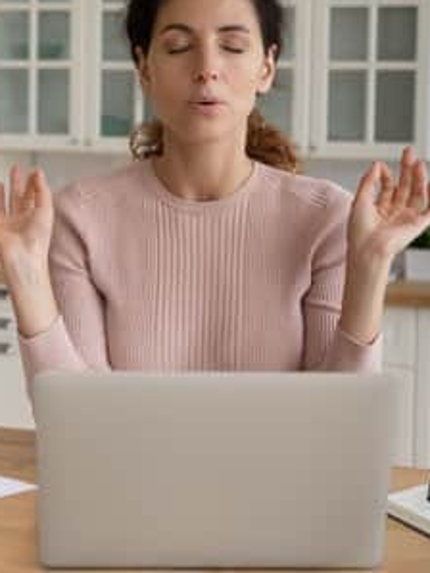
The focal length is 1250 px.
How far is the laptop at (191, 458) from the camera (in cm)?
129.6
